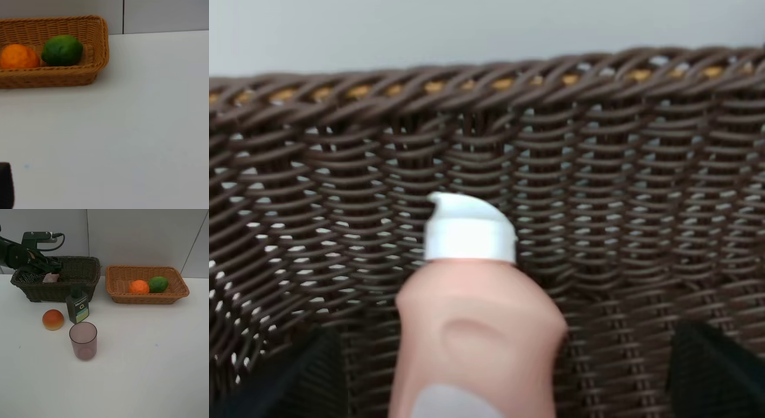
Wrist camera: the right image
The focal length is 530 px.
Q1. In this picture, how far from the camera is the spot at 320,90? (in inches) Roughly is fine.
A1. About 7 in from the camera.

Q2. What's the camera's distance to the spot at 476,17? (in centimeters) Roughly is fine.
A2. Maybe 32 cm.

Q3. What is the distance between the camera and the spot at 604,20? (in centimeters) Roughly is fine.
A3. Roughly 33 cm from the viewpoint.

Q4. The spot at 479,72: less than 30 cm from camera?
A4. yes

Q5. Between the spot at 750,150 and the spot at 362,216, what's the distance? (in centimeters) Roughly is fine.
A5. It comes to 16 cm.

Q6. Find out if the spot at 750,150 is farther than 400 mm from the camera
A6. no

